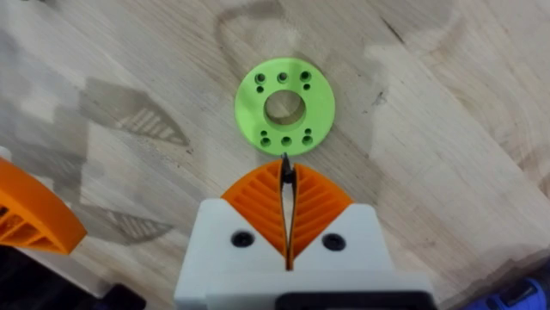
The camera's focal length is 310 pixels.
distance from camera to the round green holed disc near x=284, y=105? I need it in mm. Around 290 millimetres.
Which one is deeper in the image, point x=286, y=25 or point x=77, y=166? Point x=77, y=166.
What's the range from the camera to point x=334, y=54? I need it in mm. Around 277 millimetres.
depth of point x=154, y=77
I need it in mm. Around 288 millimetres.
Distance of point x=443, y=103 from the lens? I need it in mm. Around 291 millimetres.
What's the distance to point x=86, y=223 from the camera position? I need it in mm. Around 353 millimetres.
